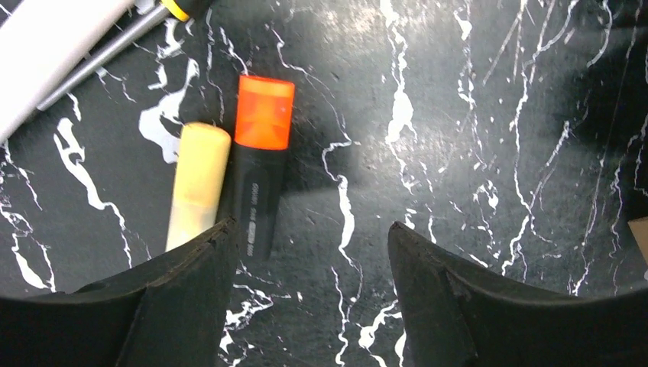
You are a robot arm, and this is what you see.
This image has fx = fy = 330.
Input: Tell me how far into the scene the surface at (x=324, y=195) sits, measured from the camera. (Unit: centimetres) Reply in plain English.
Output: Along the camera's viewing axis, the surface at (x=324, y=195) is 20 centimetres out.
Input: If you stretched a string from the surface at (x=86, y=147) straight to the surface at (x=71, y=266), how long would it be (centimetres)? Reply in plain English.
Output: The real-world distance between the surface at (x=86, y=147) and the surface at (x=71, y=266) is approximately 8 centimetres.
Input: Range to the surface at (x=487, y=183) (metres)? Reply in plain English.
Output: The distance between the lens and the surface at (x=487, y=183) is 0.20 metres.
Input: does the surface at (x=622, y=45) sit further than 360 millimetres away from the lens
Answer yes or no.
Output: No
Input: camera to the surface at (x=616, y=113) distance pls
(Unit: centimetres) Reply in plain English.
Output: The estimated depth of the surface at (x=616, y=113) from the camera is 19 centimetres.
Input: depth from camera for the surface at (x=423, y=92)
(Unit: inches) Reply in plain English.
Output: Along the camera's viewing axis, the surface at (x=423, y=92) is 7 inches out.
